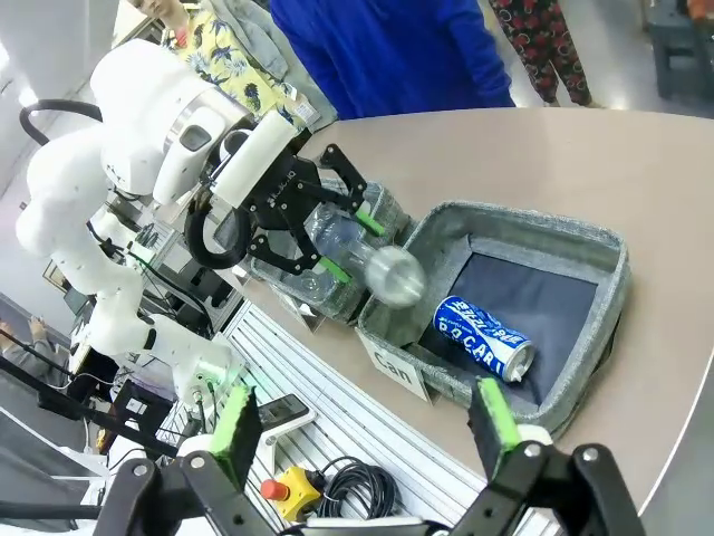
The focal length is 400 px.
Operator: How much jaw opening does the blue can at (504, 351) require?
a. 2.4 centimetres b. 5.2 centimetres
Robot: b
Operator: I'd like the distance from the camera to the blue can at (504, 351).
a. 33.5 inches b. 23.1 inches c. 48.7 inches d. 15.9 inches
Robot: d
